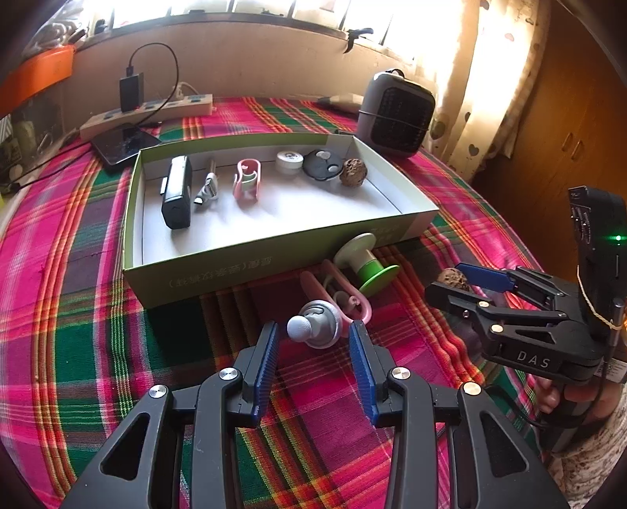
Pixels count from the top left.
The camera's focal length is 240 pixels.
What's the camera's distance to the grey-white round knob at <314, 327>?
Around 11.5cm
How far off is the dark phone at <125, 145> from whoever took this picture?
Around 20.7cm
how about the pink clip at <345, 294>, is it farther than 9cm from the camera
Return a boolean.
True
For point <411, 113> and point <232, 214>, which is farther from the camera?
Point <411, 113>
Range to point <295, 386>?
Around 11.3cm
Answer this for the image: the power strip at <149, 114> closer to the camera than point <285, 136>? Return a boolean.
False
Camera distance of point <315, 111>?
Around 44.8cm
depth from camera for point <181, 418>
Around 6.0cm
